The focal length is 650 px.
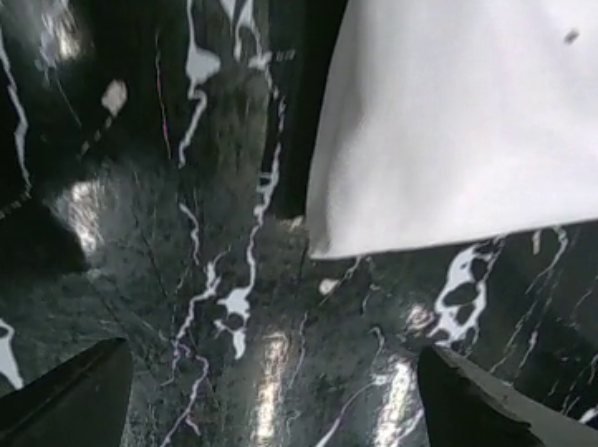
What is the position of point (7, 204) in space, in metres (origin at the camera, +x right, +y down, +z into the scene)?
(-0.065, -0.004, 0.143)

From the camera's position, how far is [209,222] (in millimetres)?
170

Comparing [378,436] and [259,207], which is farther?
[378,436]

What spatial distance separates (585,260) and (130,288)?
189 mm

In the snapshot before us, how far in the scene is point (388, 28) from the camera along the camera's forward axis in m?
0.14

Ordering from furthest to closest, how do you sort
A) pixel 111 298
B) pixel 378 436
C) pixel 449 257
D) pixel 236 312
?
pixel 378 436, pixel 449 257, pixel 236 312, pixel 111 298

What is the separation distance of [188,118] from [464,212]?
0.246 ft

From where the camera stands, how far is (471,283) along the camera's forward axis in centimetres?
23.7

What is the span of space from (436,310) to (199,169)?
0.375ft

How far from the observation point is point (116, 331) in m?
0.17

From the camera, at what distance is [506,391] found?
111 mm

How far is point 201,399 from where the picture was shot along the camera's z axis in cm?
19.9

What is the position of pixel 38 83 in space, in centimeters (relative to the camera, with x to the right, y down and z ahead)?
(-5.4, -2.9, 13.5)

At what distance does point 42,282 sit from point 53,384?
5.3 cm

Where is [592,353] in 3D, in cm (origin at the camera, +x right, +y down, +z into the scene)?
(14.1, 6.3, 31.0)

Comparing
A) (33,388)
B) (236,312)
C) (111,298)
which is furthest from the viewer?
(236,312)

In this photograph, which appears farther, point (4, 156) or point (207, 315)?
point (207, 315)

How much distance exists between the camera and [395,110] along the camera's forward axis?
5.80 inches

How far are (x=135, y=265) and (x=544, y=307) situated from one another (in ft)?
0.59

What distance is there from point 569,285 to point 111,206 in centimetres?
19.7

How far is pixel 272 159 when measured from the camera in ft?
0.56

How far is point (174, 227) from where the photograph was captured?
0.546ft

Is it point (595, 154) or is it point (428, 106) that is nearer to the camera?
point (428, 106)
